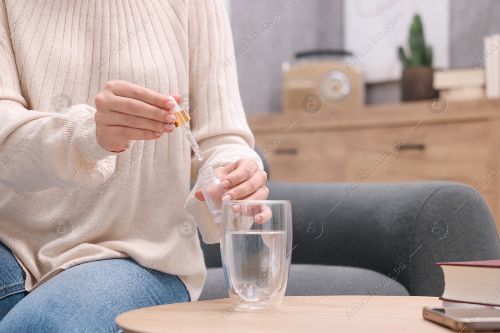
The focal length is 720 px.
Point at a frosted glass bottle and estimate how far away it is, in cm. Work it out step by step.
Position in the image: (212, 192)
Edge pixels: (206, 166), (218, 222)
Apparent span = sqrt((218 - 206)^2 + (222 - 166)^2) = 57 px
Actual span ≈ 8.1 cm
Depth = focal length * actual span / apparent span = 720 * 8.1 / 57 = 102.3 cm
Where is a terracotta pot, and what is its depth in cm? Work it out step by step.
Position in the image: (418, 83)
Edge pixels: (417, 99), (419, 66)
Apparent span = sqrt((419 - 417)^2 + (99 - 66)^2) = 33 px
Actual span ≈ 9.8 cm
Depth = focal length * actual span / apparent span = 720 * 9.8 / 33 = 213.8 cm
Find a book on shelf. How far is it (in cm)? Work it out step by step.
Position in the image: (458, 79)
Edge pixels: (432, 80), (484, 77)
Apparent span = sqrt((484 - 432)^2 + (80 - 77)^2) = 52 px
Actual span ≈ 14.6 cm
Depth = focal length * actual span / apparent span = 720 * 14.6 / 52 = 202.2 cm
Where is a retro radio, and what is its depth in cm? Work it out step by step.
Position in the image: (321, 82)
Edge pixels: (283, 84), (363, 81)
Apparent span = sqrt((363 - 283)^2 + (84 - 81)^2) = 80 px
Actual span ≈ 25.9 cm
Depth = focal length * actual span / apparent span = 720 * 25.9 / 80 = 233.1 cm
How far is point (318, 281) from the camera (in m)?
1.272
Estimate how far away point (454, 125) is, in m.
1.958
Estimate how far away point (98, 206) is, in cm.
113.7
